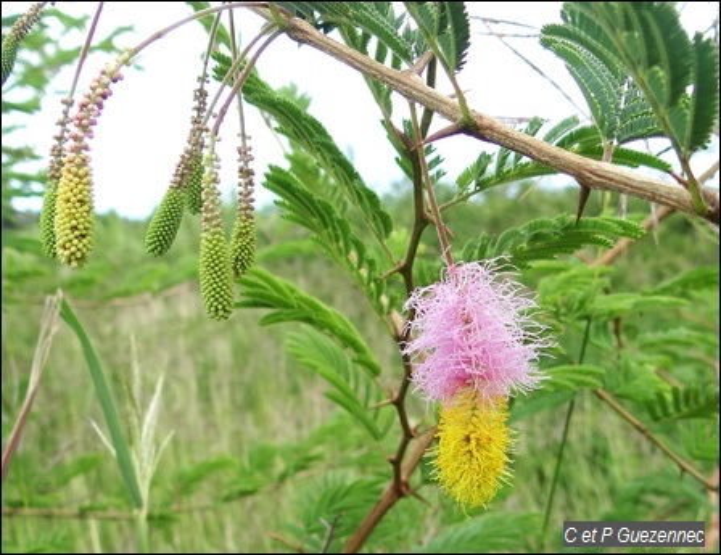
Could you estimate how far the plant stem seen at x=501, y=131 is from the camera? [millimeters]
327 millimeters.
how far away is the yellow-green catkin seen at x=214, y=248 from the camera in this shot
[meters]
0.358 meters.
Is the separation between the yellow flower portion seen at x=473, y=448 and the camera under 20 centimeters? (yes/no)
No.
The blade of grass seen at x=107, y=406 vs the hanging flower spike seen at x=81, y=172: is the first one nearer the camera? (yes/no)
No.
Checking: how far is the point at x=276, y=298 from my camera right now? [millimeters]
479 millimeters.
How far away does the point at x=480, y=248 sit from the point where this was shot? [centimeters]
42.3 centimeters.
